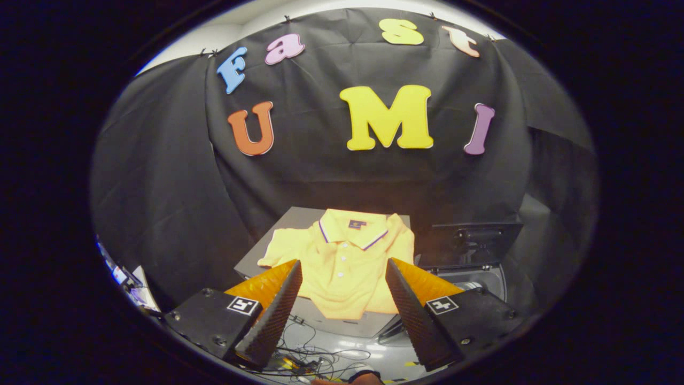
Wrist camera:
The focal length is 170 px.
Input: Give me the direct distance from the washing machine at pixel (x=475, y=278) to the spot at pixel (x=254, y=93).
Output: 131.4cm
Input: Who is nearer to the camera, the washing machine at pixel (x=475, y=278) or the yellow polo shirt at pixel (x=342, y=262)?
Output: the yellow polo shirt
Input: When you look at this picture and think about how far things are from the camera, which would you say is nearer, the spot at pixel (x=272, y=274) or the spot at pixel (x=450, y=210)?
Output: the spot at pixel (x=272, y=274)
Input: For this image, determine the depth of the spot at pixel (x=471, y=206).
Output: 73.6cm
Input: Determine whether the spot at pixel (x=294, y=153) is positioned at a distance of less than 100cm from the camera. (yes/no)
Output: yes
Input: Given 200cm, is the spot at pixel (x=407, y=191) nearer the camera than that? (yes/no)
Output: yes
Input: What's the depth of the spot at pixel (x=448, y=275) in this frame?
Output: 43.2cm
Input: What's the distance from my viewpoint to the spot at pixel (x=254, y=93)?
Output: 62.5cm
